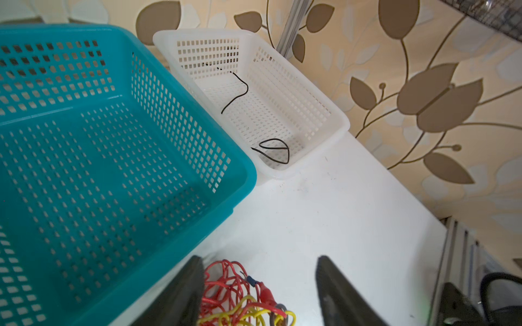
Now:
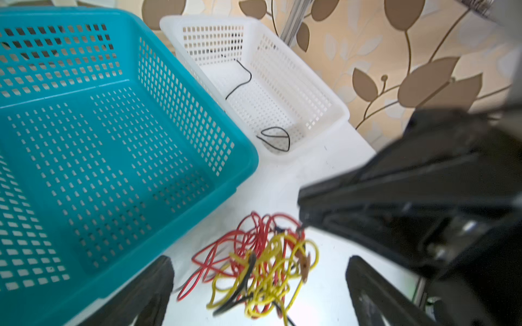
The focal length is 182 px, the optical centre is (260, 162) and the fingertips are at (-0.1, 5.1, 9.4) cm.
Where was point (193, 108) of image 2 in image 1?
[188, 123]
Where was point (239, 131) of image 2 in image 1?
[236, 146]
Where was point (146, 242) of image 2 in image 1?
[137, 272]
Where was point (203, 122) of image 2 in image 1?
[198, 137]
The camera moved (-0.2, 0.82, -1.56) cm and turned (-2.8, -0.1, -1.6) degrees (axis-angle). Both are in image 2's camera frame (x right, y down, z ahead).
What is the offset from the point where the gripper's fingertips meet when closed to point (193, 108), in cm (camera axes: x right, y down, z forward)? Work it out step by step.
Same point in image 1: (188, 123)
Lens distortion: small
With the camera's turn undone = (188, 123) rotated by (2.8, 0.1, 1.6) degrees = (189, 112)
Shift in x = 189 − 193 = -4 px, too small to triangulate
Depth ≈ 28.8 cm
Right of the camera ≈ -10.6 cm
Down from the camera ≈ -8.0 cm
From the fingertips = (right, down, depth) − fingertips = (-10.6, -8.0, 28.8) − (-0.1, 5.1, 9.4) = (-10.5, -13.1, 19.4) cm
Would closing now pinch that exact spot? no
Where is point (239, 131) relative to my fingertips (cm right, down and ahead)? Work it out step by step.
Same point in image 1: (236, 146)
Lens distortion: small
With the camera's turn undone = (236, 146) rotated by (2.8, 0.1, 1.6) degrees = (237, 136)
Shift in y = 136 − 131 = 5 px, too small to triangulate
Depth ≈ 26.1 cm
Right of the camera ≈ -3.0 cm
Down from the camera ≈ -4.1 cm
From the fingertips = (right, down, depth) − fingertips = (-3.0, -4.1, 26.1) − (-0.1, 5.1, 9.4) = (-2.9, -9.2, 16.7) cm
Would closing now pinch that exact spot? no
